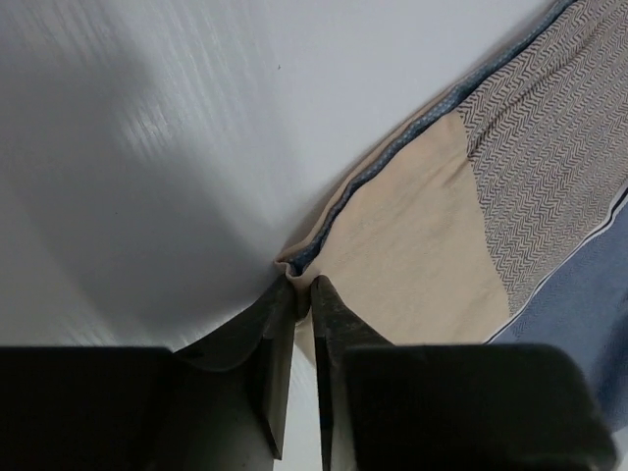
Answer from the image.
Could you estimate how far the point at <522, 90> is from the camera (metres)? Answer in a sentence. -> The z-distance from the camera to the point at <522, 90> is 0.191 metres.
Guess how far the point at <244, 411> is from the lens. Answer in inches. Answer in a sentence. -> Looking through the camera, the point at <244, 411> is about 2.4 inches away.
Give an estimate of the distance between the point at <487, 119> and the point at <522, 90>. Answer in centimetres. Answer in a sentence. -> The distance of the point at <487, 119> from the point at <522, 90> is about 2.8 centimetres.
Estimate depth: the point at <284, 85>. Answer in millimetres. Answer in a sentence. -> Measured from the camera, the point at <284, 85> is 131 millimetres away.
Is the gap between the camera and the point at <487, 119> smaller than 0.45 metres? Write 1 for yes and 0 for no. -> 1
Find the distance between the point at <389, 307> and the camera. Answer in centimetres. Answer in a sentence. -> Relative to the camera, the point at <389, 307> sits at a depth of 18.8 centimetres.
